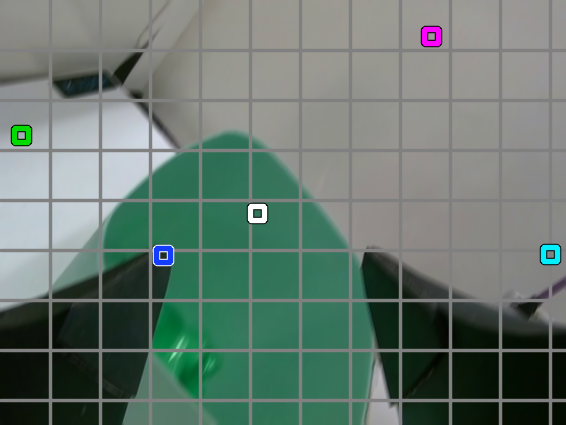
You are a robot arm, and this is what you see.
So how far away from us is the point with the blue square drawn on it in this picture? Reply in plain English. Estimated at 146 mm.
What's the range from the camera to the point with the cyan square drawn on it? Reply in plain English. The depth is 520 mm.
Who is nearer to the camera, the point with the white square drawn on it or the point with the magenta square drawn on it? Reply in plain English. The point with the white square drawn on it is closest.
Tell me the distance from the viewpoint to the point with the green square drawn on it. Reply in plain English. 422 mm or so.
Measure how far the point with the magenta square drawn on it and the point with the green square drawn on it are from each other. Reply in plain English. The distance is about 539 mm.
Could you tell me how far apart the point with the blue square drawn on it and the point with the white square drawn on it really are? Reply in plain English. Estimated: 186 mm.
